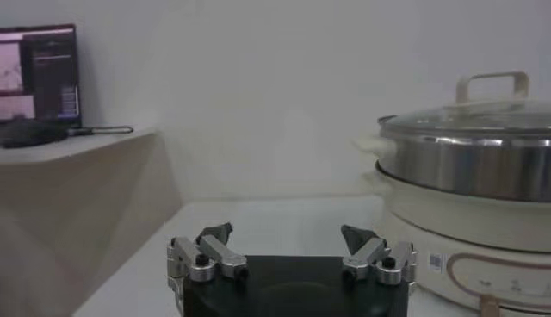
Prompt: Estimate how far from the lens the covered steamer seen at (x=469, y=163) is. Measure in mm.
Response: It's roughly 294 mm from the lens.

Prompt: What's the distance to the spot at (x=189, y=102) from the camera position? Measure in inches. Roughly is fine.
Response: The camera is 29 in from the spot at (x=189, y=102).

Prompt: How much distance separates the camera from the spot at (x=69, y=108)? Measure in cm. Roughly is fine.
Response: 71 cm or so.

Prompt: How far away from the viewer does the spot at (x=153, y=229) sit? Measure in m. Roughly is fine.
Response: I'd estimate 0.81 m.

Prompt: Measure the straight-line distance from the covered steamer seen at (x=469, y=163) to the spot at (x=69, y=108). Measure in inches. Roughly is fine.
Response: Around 33 in.

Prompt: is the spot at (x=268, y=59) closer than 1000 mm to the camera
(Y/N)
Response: Y

